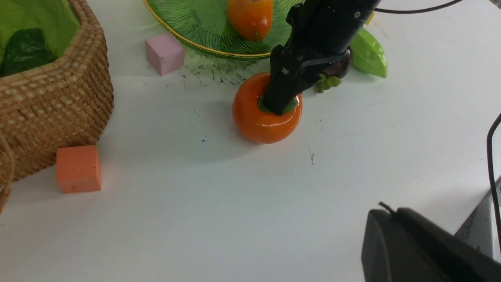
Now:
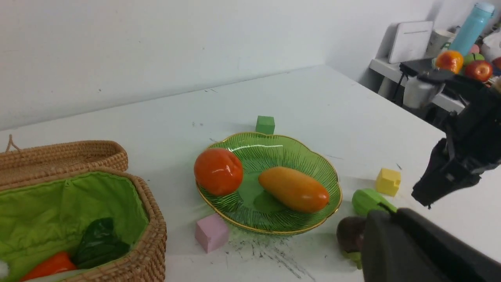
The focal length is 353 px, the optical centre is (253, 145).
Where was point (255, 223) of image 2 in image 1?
[215, 46]
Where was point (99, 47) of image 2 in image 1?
out of view
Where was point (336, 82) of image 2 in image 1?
out of view
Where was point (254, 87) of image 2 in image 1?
out of view
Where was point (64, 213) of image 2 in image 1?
out of view
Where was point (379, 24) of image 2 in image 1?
out of view
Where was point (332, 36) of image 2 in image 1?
out of view
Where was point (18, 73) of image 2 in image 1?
out of view
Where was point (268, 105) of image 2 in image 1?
out of view
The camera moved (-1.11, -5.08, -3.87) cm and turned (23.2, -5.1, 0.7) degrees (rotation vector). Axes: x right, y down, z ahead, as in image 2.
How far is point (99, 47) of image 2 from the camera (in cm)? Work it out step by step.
Match in image 1: out of view, so can't triangulate
Depth ≈ 66.6 cm
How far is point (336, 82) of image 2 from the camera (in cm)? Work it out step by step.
Match in image 1: out of view, so can't triangulate
Depth ≈ 106.9 cm
